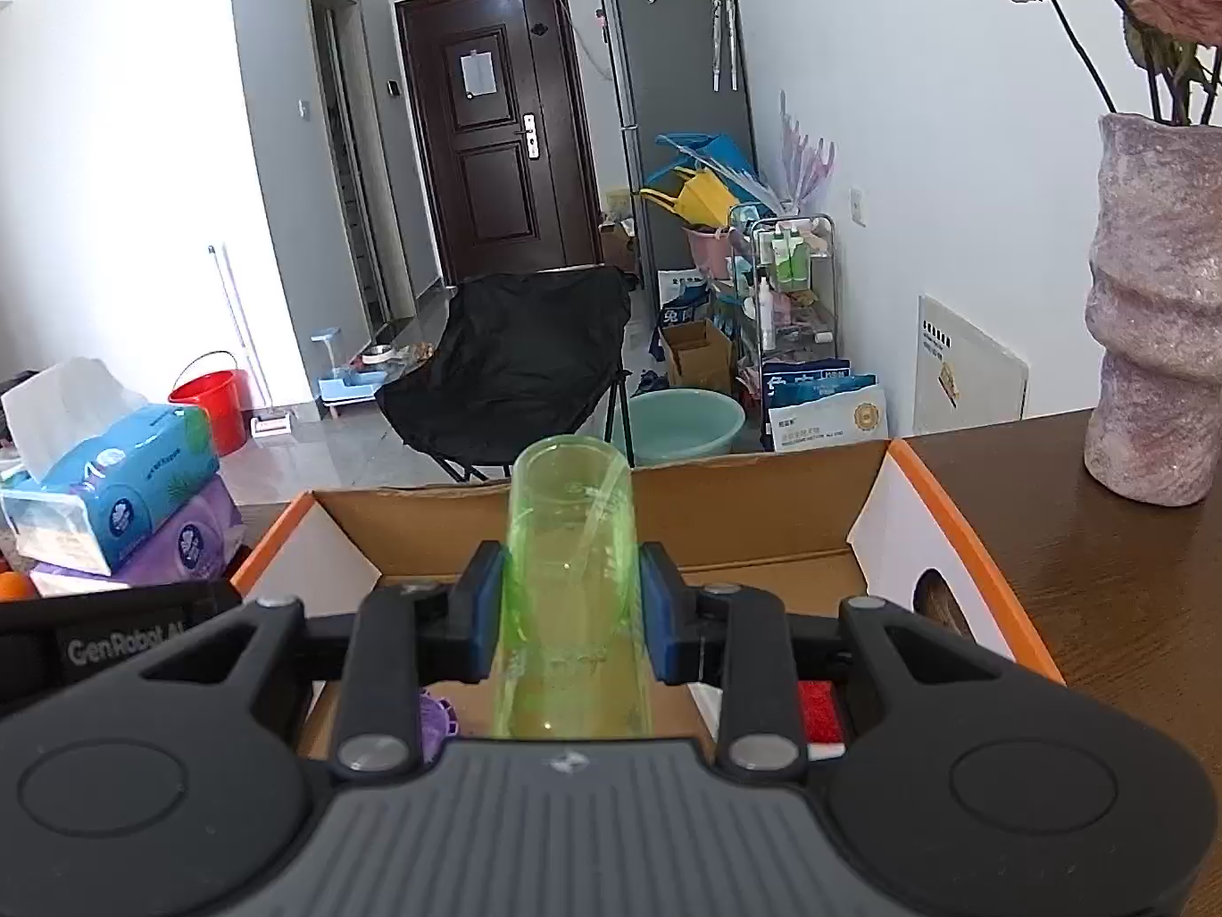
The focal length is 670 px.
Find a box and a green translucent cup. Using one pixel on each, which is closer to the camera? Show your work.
Box: at (701, 354), depth: about 207.3 cm
Green translucent cup: at (571, 677), depth: about 10.7 cm
Comparison: 10.7 < 207.3
Answer: green translucent cup
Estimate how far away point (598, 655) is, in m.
0.111
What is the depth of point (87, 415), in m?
0.347
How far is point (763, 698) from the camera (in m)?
0.067
